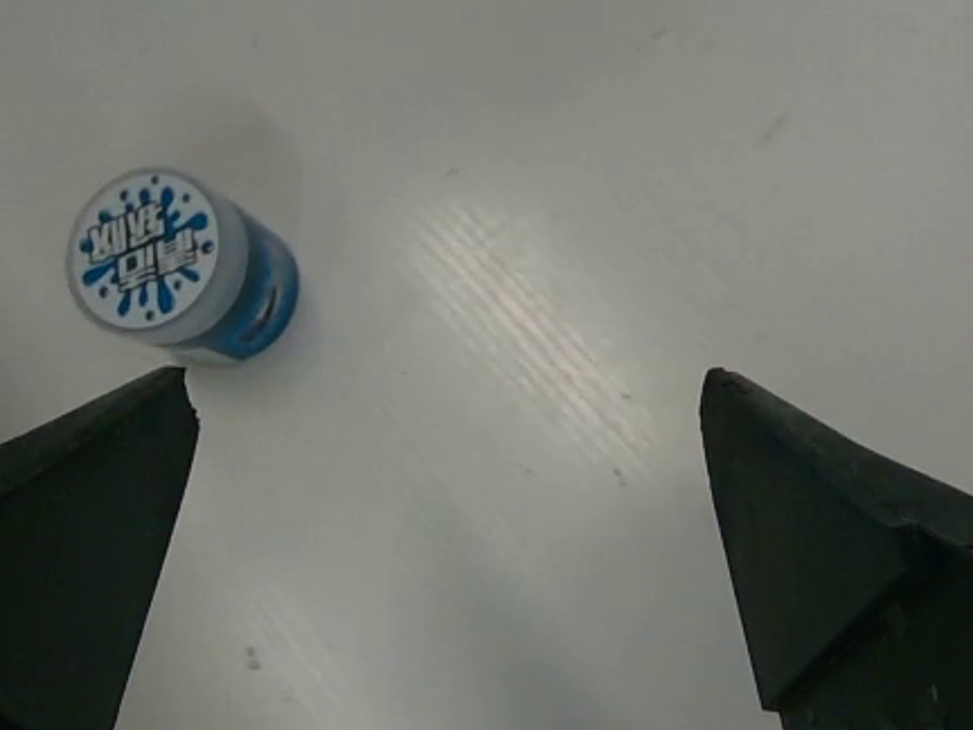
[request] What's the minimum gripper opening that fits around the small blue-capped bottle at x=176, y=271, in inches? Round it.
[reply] About 2 inches.
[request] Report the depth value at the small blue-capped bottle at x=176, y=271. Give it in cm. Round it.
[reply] About 31 centimetres.
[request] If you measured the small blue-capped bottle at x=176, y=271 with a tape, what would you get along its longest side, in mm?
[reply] About 89 millimetres.
